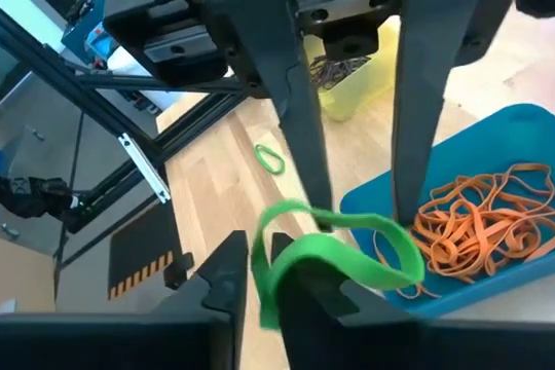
forward end effector travel left to the blue basket at 512,138: 20.8 centimetres
move to the yellow basket at 370,80 in tool frame: 17.6 centimetres to the right, 3.3 centimetres up and 37.1 centimetres forward
the blue basket at 512,138 left-right relation to gripper: Right
